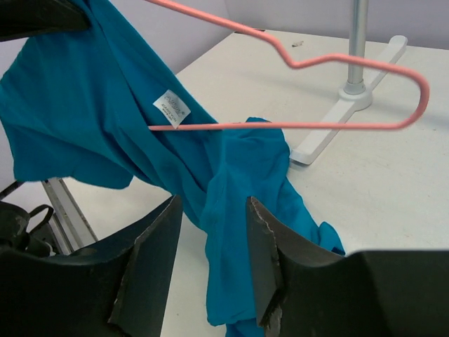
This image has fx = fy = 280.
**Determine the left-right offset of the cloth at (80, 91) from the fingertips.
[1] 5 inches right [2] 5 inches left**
2

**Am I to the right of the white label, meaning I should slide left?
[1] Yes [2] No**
1

